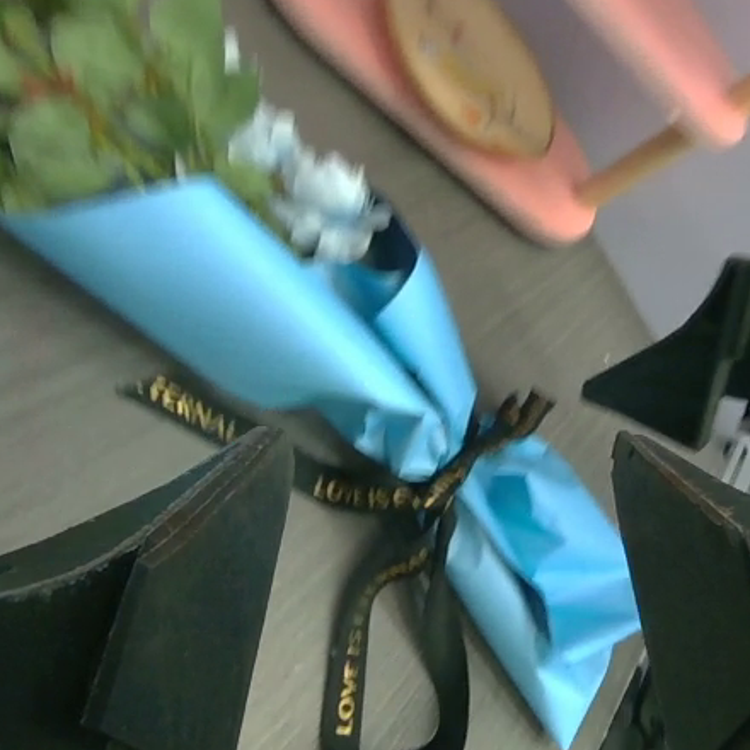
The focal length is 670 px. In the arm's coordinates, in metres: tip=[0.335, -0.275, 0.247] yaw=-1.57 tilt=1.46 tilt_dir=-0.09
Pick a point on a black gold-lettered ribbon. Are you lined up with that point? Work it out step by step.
Black gold-lettered ribbon: at (420, 505)
Spot straight below the gripper: (122, 606)
Offset right in the image: about 0.126 m
Offset up in the image: about 0.063 m
Image right, in the arm's axes = (cos(yaw), sin(yaw)) = (cos(-1.57), sin(-1.57)) = (0.001, -1.000)
Image up, in the arm's axes = (-sin(yaw), cos(yaw)) = (1.000, 0.001)
Move = offset right * image right + offset up * image up = 0.126 * (0.001, -1.000) + 0.063 * (1.000, 0.001) = (0.063, -0.126) m
Goal = tip + move = (0.335, -0.275) + (0.063, -0.126) = (0.398, -0.401) m
Distance to move = sqrt(0.063^2 + (-0.126)^2) = 0.141 m
Lined up (within 0.02 m)? 0.141 >= 0.02, so no
